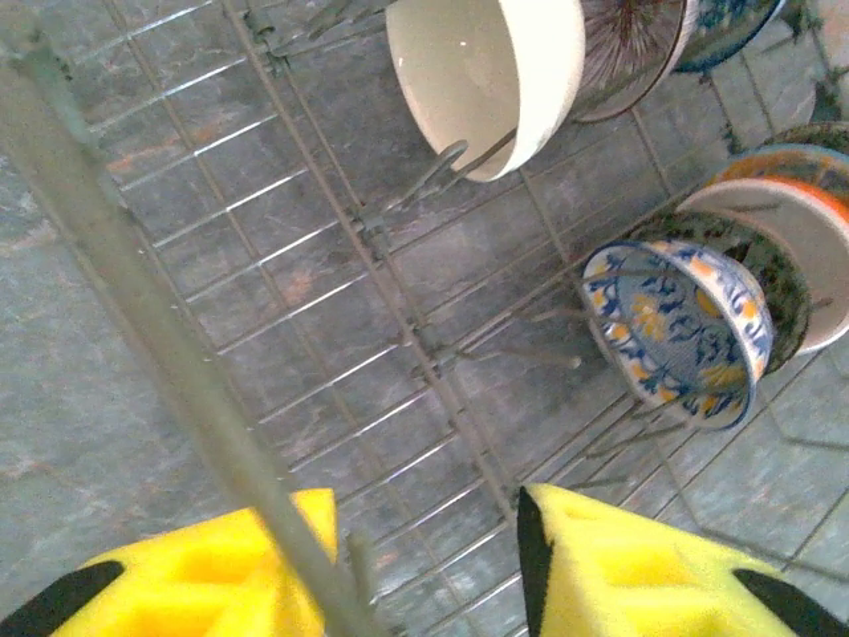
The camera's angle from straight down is 23°.
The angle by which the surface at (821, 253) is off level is 71°.
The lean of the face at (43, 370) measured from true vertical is 90°.
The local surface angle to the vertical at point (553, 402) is 90°.
